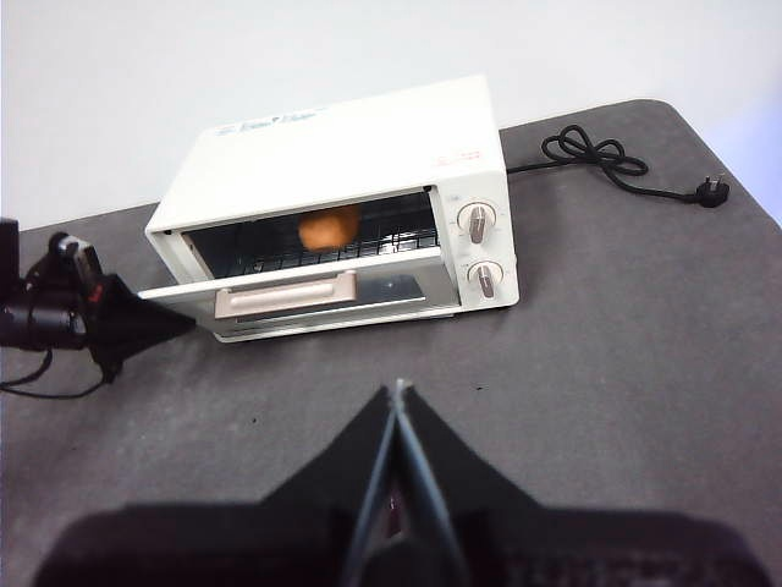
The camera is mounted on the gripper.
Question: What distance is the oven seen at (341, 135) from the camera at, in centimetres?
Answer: About 60.4 cm from the camera.

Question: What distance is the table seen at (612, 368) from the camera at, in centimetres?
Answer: About 55.7 cm from the camera.

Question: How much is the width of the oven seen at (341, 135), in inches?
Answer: Around 14.1 in, I'd say.

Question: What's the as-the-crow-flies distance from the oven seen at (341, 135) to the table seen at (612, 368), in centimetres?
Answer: My estimate is 37.7 cm.

